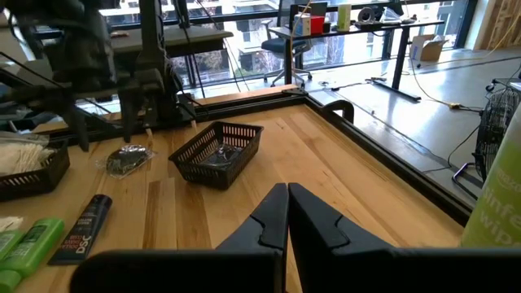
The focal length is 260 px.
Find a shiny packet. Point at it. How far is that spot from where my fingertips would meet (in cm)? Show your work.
Where the fingertips would meet: at (291, 191), depth ≈ 10.9 cm
Shiny packet: at (126, 159), depth ≈ 52.5 cm
Forward = object depth − fingertip depth = 52.5 − 10.9 = 41.6 cm
Right of the fingertips ≈ -28.9 cm
Down from the fingertips ≈ 0.6 cm
Straight-line distance = √(forward² + right² + down²) = √(41.6² + (-28.9)² + 0.6²) = 50.7 cm
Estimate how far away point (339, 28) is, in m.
2.295
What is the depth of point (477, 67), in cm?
368.8
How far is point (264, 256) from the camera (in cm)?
3.5
